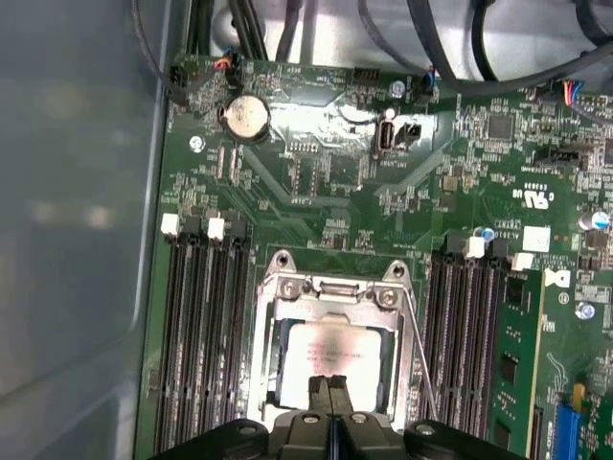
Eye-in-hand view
I need to know which is nearer the camera, the spot at [265, 252] or the spot at [86, 277].
A. the spot at [265, 252]
B. the spot at [86, 277]
Answer: B
closer to camera: the spot at [73, 64] or the cpu at [330, 350]?
A. the cpu at [330, 350]
B. the spot at [73, 64]
Answer: B
What's the additional depth of the spot at [242, 345] compared with the spot at [122, 113]?
A. 9 mm
B. 17 mm
C. 33 mm
Answer: C
